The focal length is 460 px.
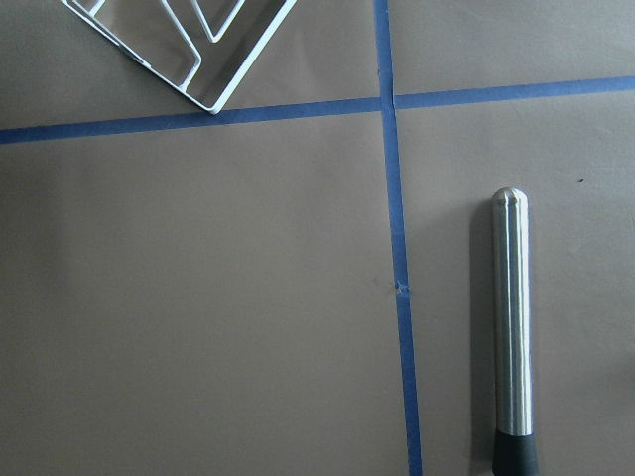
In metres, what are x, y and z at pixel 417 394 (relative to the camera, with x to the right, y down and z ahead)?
(0.073, 0.112, 0.338)

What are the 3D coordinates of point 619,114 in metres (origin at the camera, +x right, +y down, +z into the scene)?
(0.217, -0.091, 0.330)

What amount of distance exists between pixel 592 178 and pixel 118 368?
36.7 cm

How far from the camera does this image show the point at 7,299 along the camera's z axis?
32.5 centimetres

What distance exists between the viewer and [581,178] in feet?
1.091

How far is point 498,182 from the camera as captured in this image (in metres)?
0.331

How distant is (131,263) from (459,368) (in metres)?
0.248

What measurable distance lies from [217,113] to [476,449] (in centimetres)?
30.8

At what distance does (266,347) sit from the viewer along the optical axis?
1.091ft

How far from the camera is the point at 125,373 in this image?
0.331 meters

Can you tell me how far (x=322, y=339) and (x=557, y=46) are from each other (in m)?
0.268

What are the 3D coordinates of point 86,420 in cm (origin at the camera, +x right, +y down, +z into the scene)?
(-16.7, 13.0, 33.2)

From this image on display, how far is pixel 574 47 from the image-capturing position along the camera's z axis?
0.327 metres

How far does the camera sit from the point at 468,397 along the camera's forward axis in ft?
1.113

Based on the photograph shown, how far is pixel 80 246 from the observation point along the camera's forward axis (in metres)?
0.324

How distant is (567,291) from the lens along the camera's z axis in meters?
0.337

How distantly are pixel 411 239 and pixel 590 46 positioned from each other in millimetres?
188

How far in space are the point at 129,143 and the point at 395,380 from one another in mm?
254
